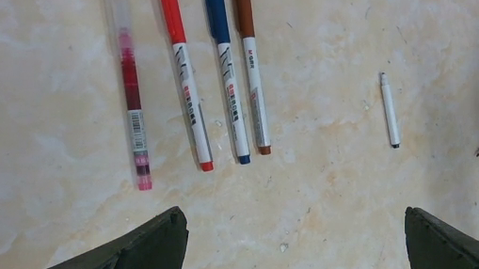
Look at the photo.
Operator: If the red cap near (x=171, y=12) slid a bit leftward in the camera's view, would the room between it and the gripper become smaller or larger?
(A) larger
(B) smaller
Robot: A
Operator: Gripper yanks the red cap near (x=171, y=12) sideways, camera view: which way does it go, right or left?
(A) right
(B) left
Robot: A
